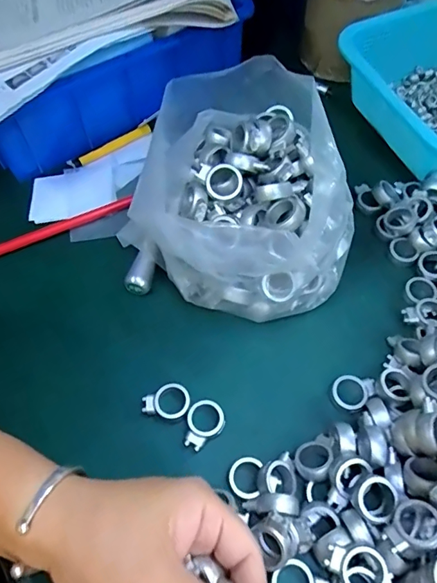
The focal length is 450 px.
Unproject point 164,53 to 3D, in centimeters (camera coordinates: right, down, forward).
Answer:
(-5.1, -22.2, 42.5)

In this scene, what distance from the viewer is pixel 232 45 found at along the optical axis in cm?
45.8

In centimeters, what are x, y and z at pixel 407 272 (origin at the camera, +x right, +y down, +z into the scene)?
(16.0, -1.6, 38.7)

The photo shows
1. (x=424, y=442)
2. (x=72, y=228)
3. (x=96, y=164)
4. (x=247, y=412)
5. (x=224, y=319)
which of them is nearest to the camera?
(x=424, y=442)

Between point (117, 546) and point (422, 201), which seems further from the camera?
point (422, 201)

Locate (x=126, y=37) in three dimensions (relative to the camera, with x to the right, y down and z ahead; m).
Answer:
(-0.078, -0.217, 0.389)

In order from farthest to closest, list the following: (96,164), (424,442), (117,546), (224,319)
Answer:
(96,164)
(224,319)
(424,442)
(117,546)

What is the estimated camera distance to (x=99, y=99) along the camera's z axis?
0.43 meters

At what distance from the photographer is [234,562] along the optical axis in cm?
22.3

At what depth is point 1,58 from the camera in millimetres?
378

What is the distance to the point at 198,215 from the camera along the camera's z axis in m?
0.32

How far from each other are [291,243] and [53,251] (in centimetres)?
21.6

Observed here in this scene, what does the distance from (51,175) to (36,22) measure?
129 millimetres

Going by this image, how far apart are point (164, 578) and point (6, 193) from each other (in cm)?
36.6

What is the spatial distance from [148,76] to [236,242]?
0.731 ft

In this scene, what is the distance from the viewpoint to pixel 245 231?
1.030 ft

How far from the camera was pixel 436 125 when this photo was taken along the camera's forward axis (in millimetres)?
454

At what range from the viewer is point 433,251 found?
381mm

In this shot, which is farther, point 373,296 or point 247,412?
point 373,296

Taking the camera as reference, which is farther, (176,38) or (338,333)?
(176,38)

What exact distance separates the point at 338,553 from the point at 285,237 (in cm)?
19.3

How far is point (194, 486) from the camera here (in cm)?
23.2

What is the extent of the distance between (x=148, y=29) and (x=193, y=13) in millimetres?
44
